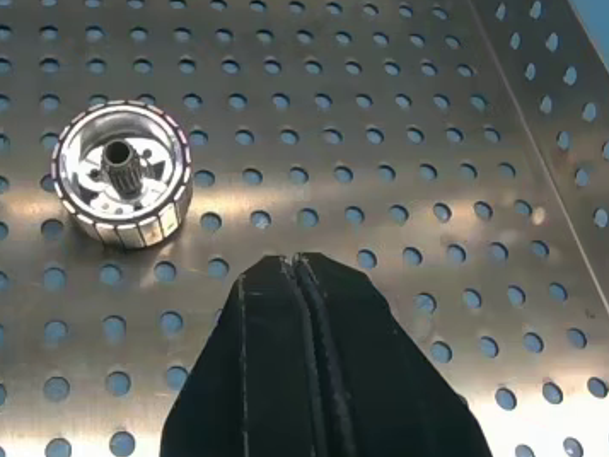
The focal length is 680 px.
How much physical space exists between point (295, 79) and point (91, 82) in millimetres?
81

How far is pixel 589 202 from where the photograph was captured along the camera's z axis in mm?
267

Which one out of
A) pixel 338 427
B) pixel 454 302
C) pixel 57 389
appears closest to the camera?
pixel 338 427

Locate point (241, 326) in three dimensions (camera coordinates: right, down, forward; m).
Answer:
(-0.007, 0.011, 0.077)

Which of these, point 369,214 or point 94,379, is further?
point 369,214

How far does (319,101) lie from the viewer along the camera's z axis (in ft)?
0.895

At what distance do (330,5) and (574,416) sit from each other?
19.0 centimetres

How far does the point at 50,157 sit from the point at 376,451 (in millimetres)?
191

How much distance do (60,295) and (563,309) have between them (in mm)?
169

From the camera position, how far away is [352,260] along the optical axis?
236 millimetres

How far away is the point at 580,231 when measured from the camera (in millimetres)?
265

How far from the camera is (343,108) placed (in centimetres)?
27.2

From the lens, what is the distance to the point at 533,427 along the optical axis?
0.729ft

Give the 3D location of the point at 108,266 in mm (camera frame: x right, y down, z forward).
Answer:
(-62, 12, 211)

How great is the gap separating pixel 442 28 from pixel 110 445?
227 mm

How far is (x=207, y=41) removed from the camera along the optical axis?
272 mm

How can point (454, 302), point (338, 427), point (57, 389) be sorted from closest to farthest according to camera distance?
point (338, 427)
point (57, 389)
point (454, 302)

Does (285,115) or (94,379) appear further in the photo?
(285,115)

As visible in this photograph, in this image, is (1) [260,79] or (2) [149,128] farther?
(1) [260,79]

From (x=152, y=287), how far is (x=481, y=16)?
0.203 metres

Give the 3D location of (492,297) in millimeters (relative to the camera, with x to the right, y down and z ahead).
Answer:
(63, 23, 243)

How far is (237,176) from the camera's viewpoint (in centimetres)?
24.1

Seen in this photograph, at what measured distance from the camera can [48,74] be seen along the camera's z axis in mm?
243
